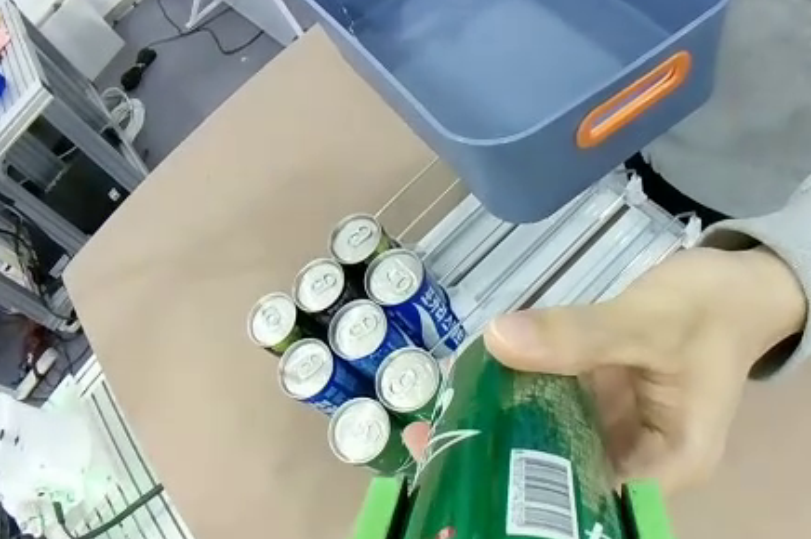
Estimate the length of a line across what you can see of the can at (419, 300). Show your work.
True span ≈ 4.7 cm
Edges: (397, 322), (437, 283)
Span in the image = √((437 - 397)² + (322 - 283)²) = 56 px
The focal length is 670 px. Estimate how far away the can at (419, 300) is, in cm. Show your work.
Depth = focal length × true span / span in the image = 670 × 4.7 / 56 = 56.2 cm
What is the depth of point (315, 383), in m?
0.53
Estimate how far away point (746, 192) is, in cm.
62.3
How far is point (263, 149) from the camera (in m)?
0.84
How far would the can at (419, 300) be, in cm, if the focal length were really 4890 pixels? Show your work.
Depth = focal length × true span / span in the image = 4890 × 4.7 / 56 = 410.4 cm
